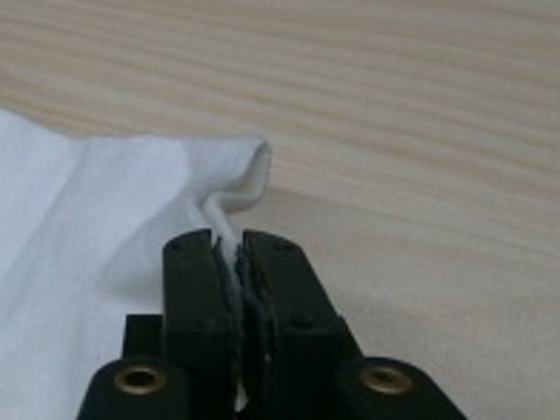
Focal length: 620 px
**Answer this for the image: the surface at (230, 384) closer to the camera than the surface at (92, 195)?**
yes

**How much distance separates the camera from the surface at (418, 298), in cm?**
15.7 cm

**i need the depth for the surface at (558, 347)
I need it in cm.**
14.9 cm

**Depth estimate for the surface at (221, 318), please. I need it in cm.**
7.8 cm

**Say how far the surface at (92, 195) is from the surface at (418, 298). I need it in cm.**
8.5 cm

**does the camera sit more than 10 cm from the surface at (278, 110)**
yes

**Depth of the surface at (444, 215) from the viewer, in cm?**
17.0 cm

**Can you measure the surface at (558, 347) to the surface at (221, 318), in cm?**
10.1 cm

